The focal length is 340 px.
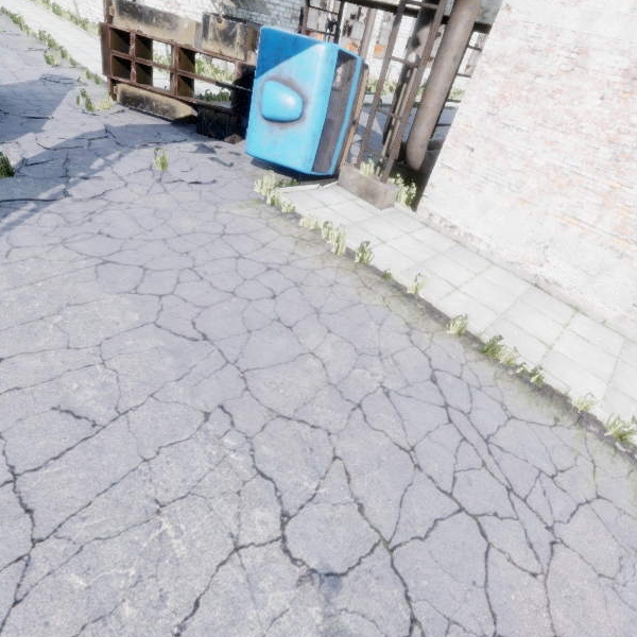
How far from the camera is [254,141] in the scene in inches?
343

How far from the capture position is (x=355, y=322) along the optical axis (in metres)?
5.74

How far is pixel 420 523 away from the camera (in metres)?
3.60

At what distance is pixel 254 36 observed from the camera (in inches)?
393

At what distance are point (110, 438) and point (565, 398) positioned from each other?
250 inches

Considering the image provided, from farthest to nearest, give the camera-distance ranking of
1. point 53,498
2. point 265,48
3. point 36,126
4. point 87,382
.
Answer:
point 36,126 > point 265,48 > point 87,382 > point 53,498

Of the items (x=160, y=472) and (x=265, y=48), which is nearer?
(x=160, y=472)

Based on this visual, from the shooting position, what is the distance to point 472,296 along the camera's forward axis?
7093 mm

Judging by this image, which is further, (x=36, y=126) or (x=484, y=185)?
(x=36, y=126)

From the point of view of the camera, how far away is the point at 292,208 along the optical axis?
820 centimetres

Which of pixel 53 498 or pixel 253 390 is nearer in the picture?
pixel 53 498

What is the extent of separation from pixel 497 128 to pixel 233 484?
8.64 metres

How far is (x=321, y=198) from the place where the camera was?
927cm

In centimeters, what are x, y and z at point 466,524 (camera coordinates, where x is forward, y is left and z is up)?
(369, -158, -220)

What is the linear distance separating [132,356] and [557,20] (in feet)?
30.5

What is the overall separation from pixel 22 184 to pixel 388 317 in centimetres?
773

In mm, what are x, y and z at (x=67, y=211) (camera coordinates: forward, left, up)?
(6393, 4795, 2041)

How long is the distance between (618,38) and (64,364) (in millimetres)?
9978

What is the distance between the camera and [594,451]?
188 inches

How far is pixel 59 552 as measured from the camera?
9.33ft

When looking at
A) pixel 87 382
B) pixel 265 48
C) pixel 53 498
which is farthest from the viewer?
pixel 265 48

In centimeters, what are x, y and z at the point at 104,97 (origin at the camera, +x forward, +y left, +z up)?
(1203, 774, 802)

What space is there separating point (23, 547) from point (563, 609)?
4850mm
